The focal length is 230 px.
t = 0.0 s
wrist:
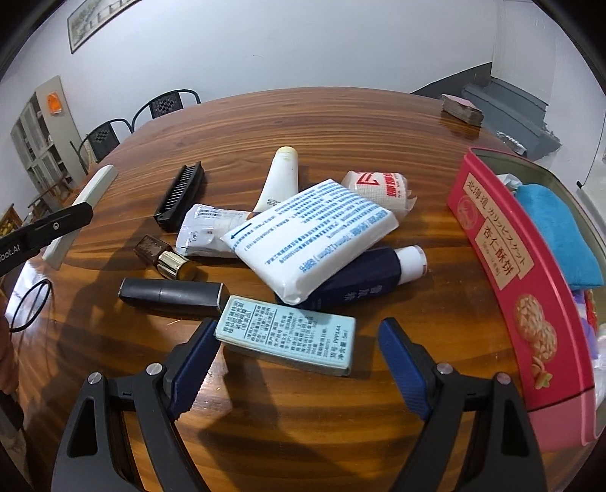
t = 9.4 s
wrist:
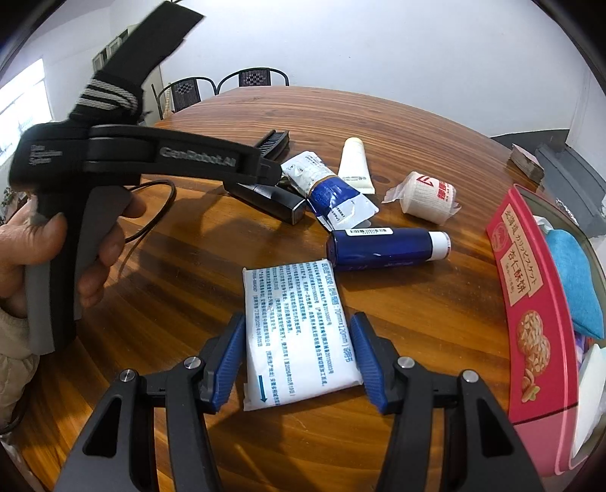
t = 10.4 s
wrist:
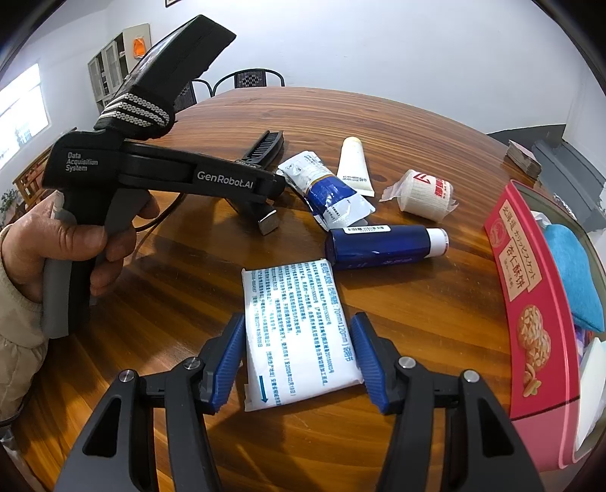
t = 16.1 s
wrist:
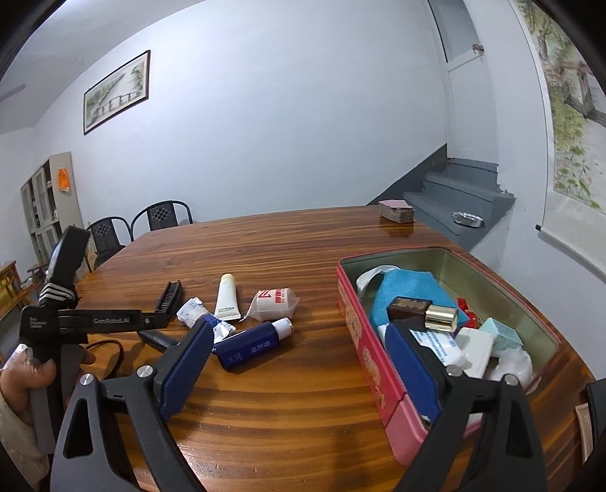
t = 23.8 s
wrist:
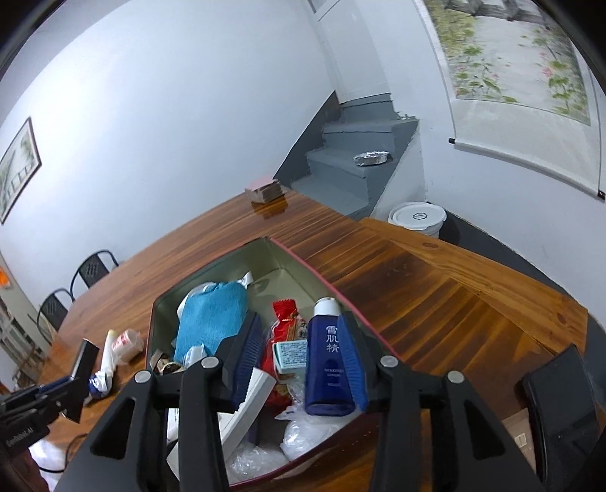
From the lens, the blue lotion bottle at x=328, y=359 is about 12.3 cm away.
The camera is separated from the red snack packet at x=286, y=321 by 20.8 cm.
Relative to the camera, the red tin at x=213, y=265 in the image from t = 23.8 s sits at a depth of 28.5 cm.
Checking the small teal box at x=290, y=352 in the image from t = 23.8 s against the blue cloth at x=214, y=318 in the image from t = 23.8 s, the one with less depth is the small teal box.
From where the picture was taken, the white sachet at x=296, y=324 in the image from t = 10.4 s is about 11.2 cm away.
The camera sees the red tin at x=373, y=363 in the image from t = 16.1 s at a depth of 16.9 cm.
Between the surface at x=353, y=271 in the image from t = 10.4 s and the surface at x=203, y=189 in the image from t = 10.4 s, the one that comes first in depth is the surface at x=203, y=189 in the image from t = 10.4 s.
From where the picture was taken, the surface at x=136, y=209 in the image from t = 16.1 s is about 195.9 cm away.
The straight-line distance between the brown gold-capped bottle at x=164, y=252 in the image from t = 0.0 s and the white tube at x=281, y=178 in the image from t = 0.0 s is 10.8 cm.
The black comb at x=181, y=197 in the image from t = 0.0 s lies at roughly 19.0 cm from the camera.
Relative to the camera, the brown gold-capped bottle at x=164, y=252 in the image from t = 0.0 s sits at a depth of 14.3 cm.
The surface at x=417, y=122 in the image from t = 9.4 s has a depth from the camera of 39.9 cm.
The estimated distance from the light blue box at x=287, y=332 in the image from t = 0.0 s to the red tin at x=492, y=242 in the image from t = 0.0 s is 15.2 cm.
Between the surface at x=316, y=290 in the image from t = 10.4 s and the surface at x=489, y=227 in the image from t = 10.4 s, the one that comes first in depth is the surface at x=316, y=290 in the image from t = 10.4 s.
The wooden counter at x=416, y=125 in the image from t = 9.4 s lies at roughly 38.3 cm from the camera.
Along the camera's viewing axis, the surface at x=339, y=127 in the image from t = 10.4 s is 32.4 cm out.
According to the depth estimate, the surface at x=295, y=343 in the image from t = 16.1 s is 24.5 cm from the camera.
